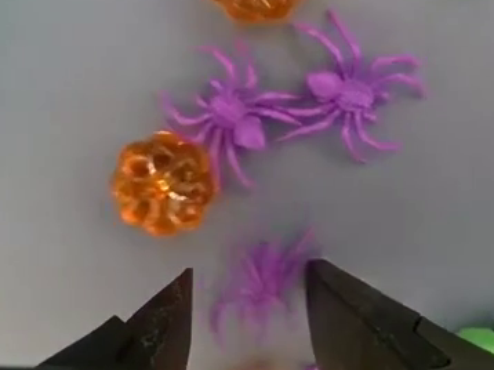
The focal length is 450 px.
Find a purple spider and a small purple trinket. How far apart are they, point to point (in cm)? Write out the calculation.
Purple spider: at (349, 89), depth ≈ 9.1 cm
Small purple trinket: at (267, 274), depth ≈ 10.5 cm
Gap in the image plane ≈ 4.2 cm
Depth gap = 10.5 - 9.1 = 1.4 cm
Distance = √(gap in the image plane² + depth gap²) = √(4.2² + 1.4²) = 4.4 cm
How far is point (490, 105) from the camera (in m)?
0.090
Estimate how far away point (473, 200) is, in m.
0.096
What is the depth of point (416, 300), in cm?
10.3
